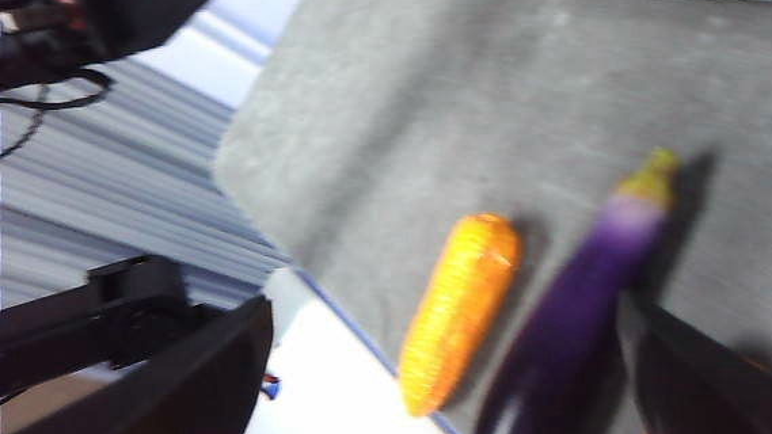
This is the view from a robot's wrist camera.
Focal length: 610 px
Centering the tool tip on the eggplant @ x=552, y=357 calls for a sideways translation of 2 in to the right.
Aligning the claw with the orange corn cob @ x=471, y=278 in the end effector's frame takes 1 in to the right and 5 in down.
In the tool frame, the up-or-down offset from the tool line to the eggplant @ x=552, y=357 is 5 in down.
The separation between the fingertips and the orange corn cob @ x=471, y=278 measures 10 in.
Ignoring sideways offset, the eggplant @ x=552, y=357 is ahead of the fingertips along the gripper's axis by 6 in.
